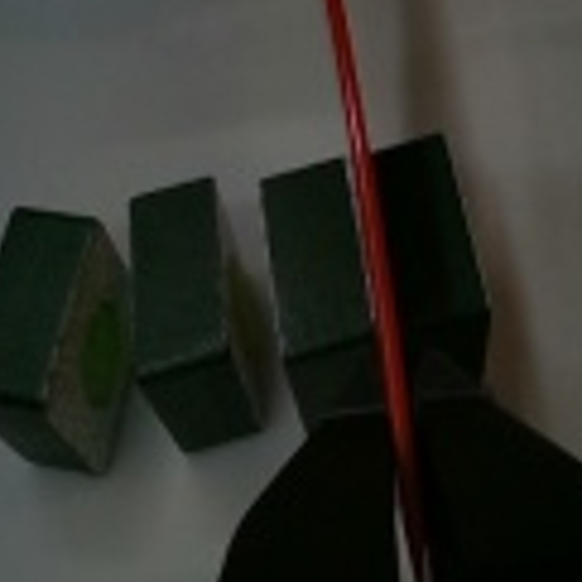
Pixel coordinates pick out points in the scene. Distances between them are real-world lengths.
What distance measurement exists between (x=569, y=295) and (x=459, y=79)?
0.188 feet

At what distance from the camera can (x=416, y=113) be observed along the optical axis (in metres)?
0.208

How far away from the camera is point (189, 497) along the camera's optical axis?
184mm

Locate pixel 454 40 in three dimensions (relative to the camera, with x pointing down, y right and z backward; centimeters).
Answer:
(-5.4, 4.7, -21.3)

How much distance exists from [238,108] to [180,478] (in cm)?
8.0

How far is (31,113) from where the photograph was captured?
0.229m

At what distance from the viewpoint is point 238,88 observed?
22.0 cm

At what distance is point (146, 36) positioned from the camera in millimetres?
231

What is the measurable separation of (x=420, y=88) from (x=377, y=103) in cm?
1.3

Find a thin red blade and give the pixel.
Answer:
(348, 93)

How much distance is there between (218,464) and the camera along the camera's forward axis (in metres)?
0.185

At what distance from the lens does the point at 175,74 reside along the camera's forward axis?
0.738 feet

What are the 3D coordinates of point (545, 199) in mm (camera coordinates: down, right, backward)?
(-18, 67, -192)

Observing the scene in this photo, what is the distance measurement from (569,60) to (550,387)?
74mm

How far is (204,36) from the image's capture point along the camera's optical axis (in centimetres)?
22.8
